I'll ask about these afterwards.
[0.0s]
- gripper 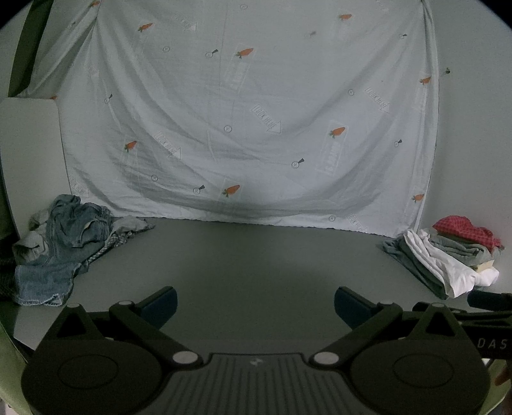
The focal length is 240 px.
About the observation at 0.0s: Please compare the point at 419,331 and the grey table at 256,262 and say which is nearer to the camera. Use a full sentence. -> Looking at the point at 419,331 and the grey table at 256,262, the camera sits closer to the point at 419,331.
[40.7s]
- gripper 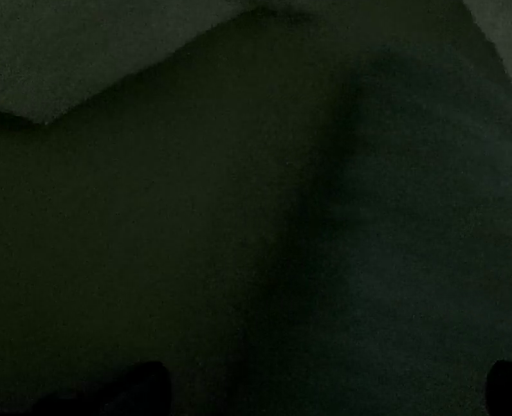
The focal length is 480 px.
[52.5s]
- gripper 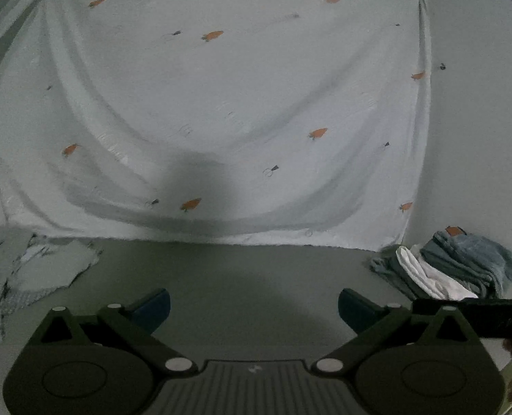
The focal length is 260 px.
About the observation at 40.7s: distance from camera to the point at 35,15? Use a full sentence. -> The point at 35,15 is at a depth of 152 mm.
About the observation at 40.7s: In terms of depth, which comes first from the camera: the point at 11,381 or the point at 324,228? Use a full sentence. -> Comparing the point at 11,381 and the point at 324,228, the smaller distance from the camera belongs to the point at 11,381.
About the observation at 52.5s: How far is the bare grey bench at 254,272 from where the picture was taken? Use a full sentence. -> The bare grey bench at 254,272 appears at a camera distance of 699 mm.
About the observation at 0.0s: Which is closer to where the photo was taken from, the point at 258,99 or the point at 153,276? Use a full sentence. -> The point at 258,99 and the point at 153,276 differ in depth, and the closer of them is the point at 153,276.
